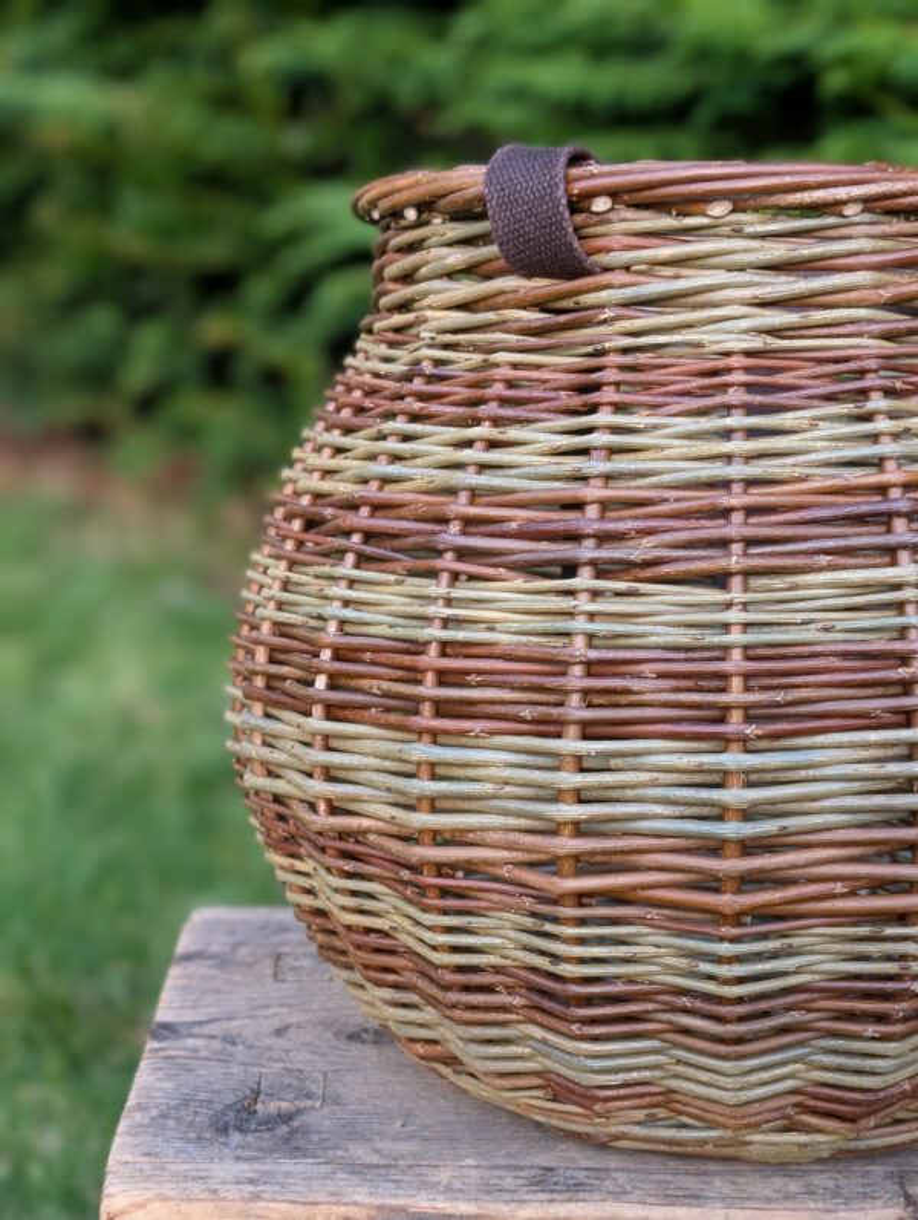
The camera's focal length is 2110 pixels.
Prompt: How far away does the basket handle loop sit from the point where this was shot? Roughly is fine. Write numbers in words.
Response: sixty-six centimetres

